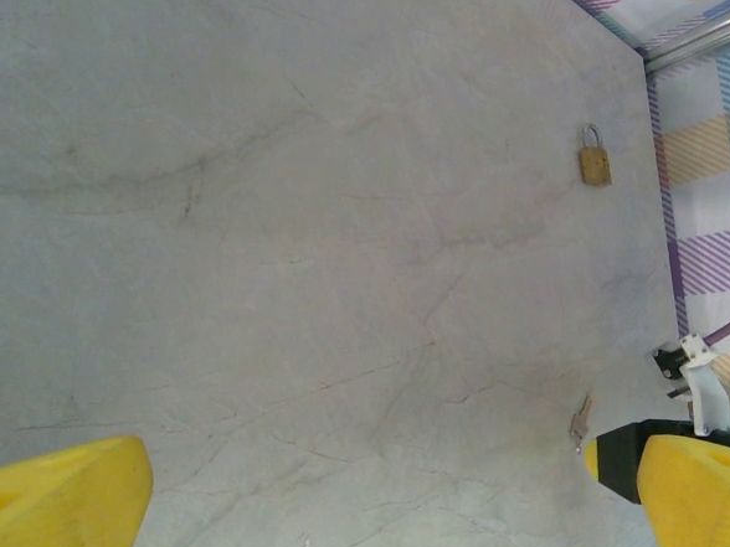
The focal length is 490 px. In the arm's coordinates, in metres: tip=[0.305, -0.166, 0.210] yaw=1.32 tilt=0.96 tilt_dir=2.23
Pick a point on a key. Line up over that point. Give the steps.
Key: pixel (577, 431)
Going straight down, the gripper lands at: (131, 426)
Offset right in the image ≈ 0.398 m
Offset up in the image ≈ -0.020 m
Image right, in the arm's axes = (cos(yaw), sin(yaw)) = (cos(1.32), sin(1.32)) = (0.248, 0.969)
Image up, in the arm's axes = (-sin(yaw), cos(yaw)) = (-0.969, 0.248)
Move = offset right * image right + offset up * image up = 0.398 * (0.248, 0.969) + (-0.020) * (-0.969, 0.248) = (0.118, 0.381) m
Goal = tip + move = (0.305, -0.166) + (0.118, 0.381) = (0.423, 0.215) m
Distance to move = sqrt(0.118^2 + 0.381^2) = 0.399 m
Lined up before the move (within 0.02 m)? 0.399 >= 0.02, so no
